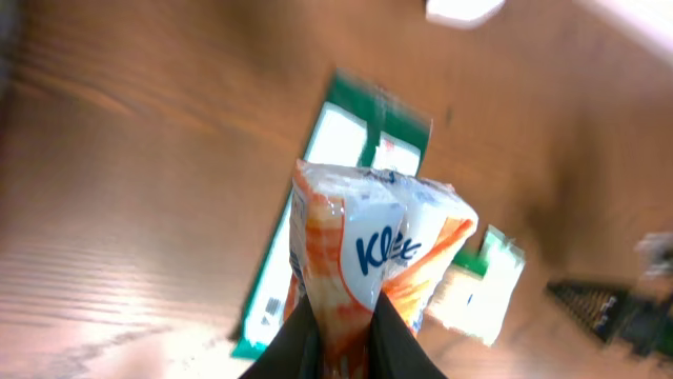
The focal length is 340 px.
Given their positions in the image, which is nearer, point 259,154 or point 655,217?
point 259,154

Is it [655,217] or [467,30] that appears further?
[655,217]

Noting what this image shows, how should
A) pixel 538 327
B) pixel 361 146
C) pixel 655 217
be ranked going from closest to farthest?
pixel 361 146, pixel 538 327, pixel 655 217

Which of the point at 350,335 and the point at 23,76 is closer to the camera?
the point at 350,335

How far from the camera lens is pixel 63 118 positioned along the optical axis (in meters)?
0.266

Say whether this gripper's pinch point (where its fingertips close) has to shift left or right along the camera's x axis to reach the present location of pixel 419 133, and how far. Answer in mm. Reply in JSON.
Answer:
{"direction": "right", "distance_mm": 95}

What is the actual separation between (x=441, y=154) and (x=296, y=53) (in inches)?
8.27

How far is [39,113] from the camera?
0.260 metres

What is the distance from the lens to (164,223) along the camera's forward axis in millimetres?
300

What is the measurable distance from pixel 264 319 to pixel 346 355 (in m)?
0.287

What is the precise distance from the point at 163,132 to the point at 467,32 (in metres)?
0.375

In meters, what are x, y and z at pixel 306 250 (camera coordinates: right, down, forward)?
(-0.008, 0.014, 0.081)

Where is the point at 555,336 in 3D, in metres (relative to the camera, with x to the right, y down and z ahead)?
(0.347, 0.234, 0.541)

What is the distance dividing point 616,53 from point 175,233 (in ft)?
2.367

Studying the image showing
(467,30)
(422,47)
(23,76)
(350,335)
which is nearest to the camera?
(350,335)

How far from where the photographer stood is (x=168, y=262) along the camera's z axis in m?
0.303

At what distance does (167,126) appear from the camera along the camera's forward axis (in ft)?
0.974

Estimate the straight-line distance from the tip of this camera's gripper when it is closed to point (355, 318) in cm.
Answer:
1.8

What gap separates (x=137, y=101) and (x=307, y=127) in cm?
15.3

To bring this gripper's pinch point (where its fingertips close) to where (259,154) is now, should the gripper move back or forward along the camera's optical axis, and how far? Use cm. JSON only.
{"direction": "forward", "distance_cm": 23.6}

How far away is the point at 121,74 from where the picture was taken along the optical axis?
0.280m

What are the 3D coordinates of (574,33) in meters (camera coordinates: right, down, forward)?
(0.363, -0.241, 0.520)

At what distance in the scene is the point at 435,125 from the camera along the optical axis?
1.371 feet

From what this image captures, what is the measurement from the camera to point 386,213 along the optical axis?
7.9 centimetres

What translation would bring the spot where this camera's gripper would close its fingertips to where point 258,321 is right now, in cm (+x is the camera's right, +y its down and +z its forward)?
(-7.9, 9.7, 24.3)

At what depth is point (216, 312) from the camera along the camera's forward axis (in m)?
0.322

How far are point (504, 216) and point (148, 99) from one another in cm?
45.1
